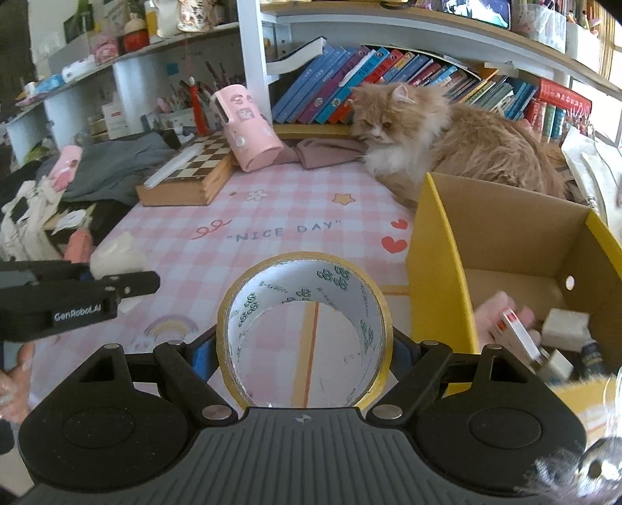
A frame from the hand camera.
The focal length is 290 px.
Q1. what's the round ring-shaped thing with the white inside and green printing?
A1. it's a roll of tape.

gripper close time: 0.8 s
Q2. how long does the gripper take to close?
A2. it takes 0.8 s to close.

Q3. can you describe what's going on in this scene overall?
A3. a black gripper is holding a roll of tape over a desk with a pink checked cover. a fluffy cat rests near a row of books at the back, and an open yellow box sits on the right. the shelves around the desk are full of assorted items.

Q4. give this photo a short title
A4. cat by the cluttered desk

Q5. Say the depth of the yellow box at (x=439, y=280). [inches] Number only.
A5. 7.5

Q6. Not the pixel distance, the real one: how far is the yellow box at (x=439, y=280) from the fluffy cat at (x=447, y=136)? [inches] Number only.
A6. 12.3

